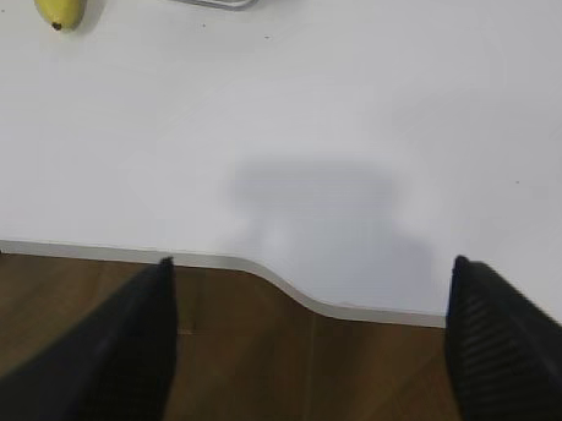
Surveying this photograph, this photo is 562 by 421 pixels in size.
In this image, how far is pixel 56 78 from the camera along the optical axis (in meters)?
0.43

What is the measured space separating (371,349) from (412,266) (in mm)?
944

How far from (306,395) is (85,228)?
91.9cm

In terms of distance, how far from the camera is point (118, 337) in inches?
3.61

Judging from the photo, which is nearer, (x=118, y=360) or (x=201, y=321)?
(x=118, y=360)

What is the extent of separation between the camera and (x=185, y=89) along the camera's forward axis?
41.7 cm

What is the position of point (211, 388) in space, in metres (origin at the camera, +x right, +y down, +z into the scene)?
(-0.135, 0.347, 1.209)

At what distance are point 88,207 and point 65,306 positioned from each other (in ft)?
3.20

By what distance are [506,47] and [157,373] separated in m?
0.40

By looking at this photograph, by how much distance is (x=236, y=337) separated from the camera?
4.144 feet

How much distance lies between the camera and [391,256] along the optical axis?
346mm

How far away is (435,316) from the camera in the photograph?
1.082 feet

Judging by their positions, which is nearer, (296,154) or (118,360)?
(118,360)

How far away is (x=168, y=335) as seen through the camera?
11.5cm

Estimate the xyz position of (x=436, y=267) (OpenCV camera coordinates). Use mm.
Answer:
(89, 33, 341)

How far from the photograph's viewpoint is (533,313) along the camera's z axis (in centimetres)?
9.5

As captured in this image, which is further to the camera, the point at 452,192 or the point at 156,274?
the point at 452,192

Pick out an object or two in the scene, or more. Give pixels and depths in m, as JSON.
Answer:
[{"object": "curved cut-out", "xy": [314, 302], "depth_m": 0.341}]
